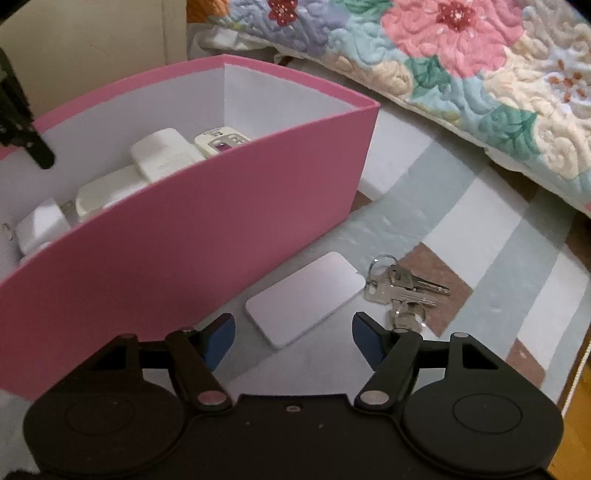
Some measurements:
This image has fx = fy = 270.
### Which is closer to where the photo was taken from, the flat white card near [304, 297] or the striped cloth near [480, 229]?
The flat white card is closest.

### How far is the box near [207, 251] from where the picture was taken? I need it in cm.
Roughly 13.3 centimeters.

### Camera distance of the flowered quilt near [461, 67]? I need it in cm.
18.1 centimeters from the camera.

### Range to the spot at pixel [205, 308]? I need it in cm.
The spot at pixel [205, 308] sits about 16.7 centimeters away.

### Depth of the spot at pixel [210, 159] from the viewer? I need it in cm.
Somewhere near 9.8 centimeters.

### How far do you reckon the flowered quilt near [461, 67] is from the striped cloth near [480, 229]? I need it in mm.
The distance is about 166 millimeters.

